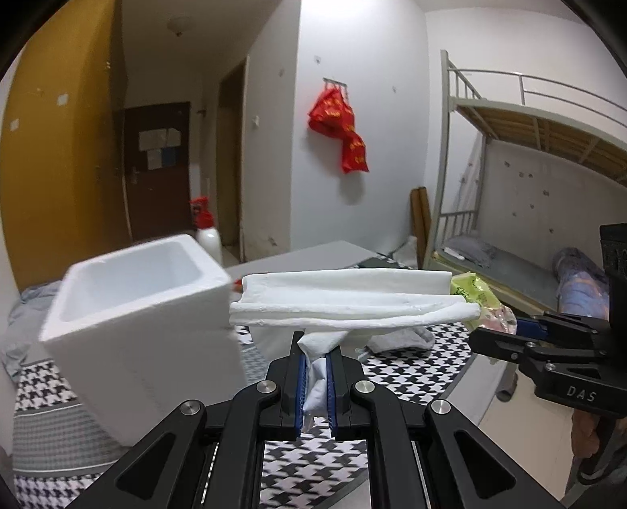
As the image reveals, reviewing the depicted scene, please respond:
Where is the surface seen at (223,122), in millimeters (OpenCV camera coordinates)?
(-1009, -1509, 2380)

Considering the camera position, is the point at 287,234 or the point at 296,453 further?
the point at 287,234

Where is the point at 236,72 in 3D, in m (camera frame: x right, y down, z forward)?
(-0.739, -1.797, 1.839)

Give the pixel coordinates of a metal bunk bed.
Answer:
(533,128)

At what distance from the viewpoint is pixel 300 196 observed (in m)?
1.52

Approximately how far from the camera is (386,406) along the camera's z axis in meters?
0.06

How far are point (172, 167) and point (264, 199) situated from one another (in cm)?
235.6

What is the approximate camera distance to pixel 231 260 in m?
2.51

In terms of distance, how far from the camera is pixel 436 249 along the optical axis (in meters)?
1.52

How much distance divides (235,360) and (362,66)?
2009 mm

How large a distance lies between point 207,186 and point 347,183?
7.080ft

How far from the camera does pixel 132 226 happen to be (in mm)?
2943

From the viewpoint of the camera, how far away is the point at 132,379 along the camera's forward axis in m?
0.14

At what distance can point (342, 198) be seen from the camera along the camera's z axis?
173.8 cm

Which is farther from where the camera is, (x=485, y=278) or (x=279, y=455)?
(x=485, y=278)

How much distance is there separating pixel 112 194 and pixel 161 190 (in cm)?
124.7

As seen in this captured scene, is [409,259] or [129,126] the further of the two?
[129,126]

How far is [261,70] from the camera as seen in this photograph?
149.7cm

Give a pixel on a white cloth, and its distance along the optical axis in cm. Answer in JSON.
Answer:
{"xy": [348, 304], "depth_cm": 11.4}
